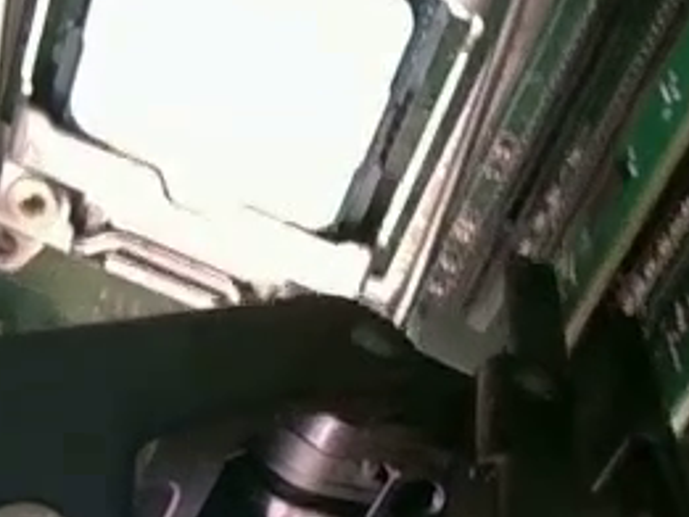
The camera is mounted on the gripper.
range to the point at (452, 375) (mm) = 122
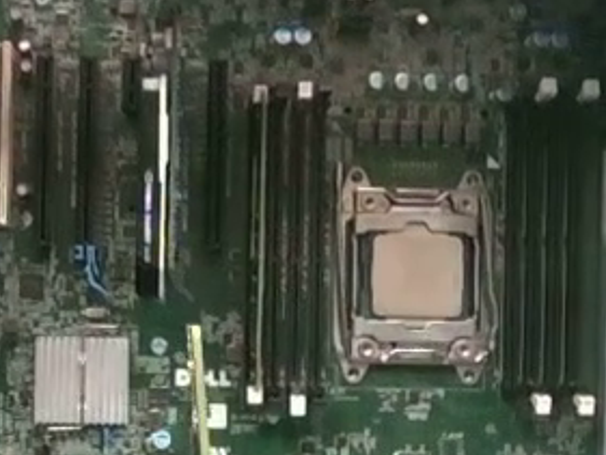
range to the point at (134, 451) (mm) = 392
